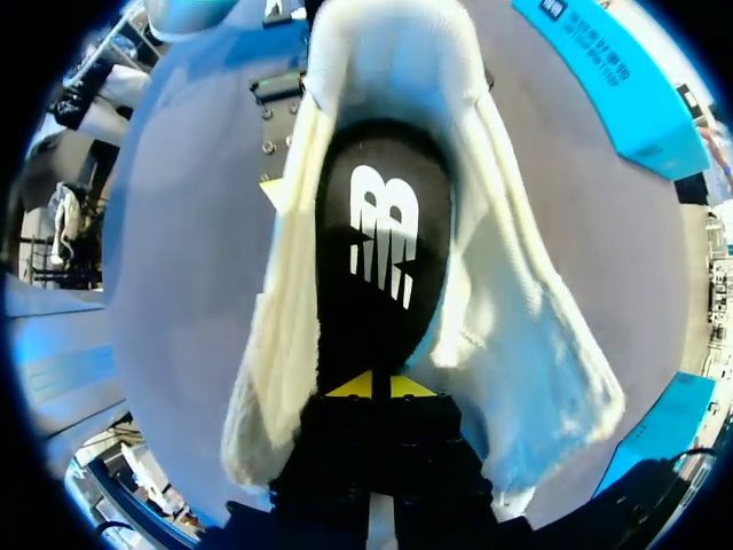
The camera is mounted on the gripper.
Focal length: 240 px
Checking: how far is the spot at pixel (586, 290) from my camera right now?
1. 15 cm
2. 10 cm
-> 1.
I need to know: is the spot at pixel (288, 141) over 4 cm from the camera?
1. No
2. Yes
-> 2.
What distance separates the spot at pixel (242, 228) from the camera?
1. 7 cm
2. 14 cm
-> 2.
How far is the spot at pixel (288, 141) to the spot at pixel (567, 276)?
1. 41 cm
2. 21 cm
3. 11 cm
-> 2.
the depth at the spot at pixel (247, 242)?
1. 42 cm
2. 72 cm
3. 24 cm
4. 14 cm
-> 4.
What's the distance from my viewpoint to the spot at pixel (210, 155)?
1. 14 cm
2. 49 cm
3. 7 cm
4. 26 cm
-> 1.
Tell me the distance between the spot at pixel (194, 391) and the spot at pixel (242, 228).
1. 29 cm
2. 14 cm
-> 2.
In three-dimensional space, how far apart are the spot at pixel (586, 290) and the spot at pixel (210, 155)?
1. 18 cm
2. 34 cm
-> 2.
